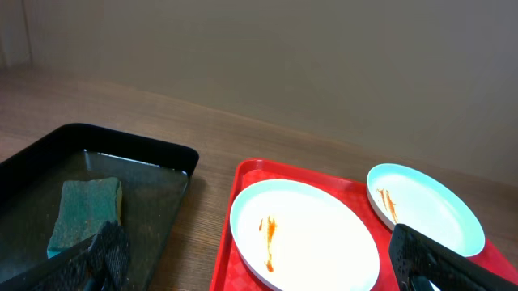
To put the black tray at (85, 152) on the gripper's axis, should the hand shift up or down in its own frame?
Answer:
down
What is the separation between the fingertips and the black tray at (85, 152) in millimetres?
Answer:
367 mm
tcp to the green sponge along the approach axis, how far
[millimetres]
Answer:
145 mm
